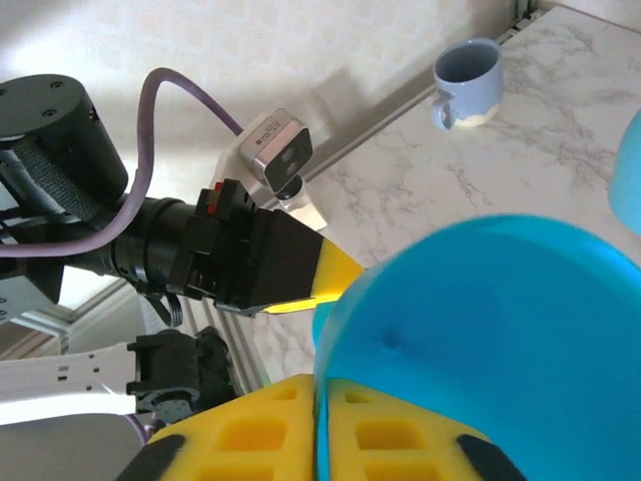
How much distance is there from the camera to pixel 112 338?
67.5 centimetres

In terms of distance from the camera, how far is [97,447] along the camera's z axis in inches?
21.87

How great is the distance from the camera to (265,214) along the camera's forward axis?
0.768 ft

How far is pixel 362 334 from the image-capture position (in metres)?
0.111

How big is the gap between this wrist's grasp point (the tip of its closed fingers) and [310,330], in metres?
0.447

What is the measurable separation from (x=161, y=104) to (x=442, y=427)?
0.586m

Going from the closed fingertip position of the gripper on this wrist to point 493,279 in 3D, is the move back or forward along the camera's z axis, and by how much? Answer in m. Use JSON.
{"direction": "forward", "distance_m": 0.020}

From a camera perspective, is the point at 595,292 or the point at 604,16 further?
the point at 604,16

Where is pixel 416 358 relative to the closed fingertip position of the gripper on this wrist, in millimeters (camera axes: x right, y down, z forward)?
(28, -2, 25)

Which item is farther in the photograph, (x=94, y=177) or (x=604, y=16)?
(x=604, y=16)

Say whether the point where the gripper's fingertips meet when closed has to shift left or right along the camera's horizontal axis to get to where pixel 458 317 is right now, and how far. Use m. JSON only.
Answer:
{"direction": "right", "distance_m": 0.040}

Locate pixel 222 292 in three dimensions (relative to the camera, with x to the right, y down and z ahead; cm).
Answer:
(-5.5, 2.7, 22.3)

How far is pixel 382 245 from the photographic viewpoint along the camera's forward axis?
0.554m

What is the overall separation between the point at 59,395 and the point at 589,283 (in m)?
0.442

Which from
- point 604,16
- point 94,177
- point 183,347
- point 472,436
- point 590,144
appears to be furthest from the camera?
point 604,16

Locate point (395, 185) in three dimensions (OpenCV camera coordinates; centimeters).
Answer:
(11.3, -8.8, 59.7)

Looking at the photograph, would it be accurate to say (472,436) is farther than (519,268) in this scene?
No

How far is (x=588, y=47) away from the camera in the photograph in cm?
58.2

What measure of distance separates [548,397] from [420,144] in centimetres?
54.7

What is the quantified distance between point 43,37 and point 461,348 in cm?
54.5

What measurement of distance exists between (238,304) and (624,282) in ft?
0.581

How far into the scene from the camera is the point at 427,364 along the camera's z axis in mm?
119

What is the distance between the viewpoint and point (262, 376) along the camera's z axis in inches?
20.89

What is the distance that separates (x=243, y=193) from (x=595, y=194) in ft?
1.475

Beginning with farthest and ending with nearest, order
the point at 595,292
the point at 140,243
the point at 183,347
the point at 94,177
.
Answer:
the point at 183,347 → the point at 140,243 → the point at 94,177 → the point at 595,292

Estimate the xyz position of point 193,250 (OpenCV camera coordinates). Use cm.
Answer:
(-6.6, 0.3, 20.5)

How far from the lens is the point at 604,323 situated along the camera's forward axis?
0.352ft
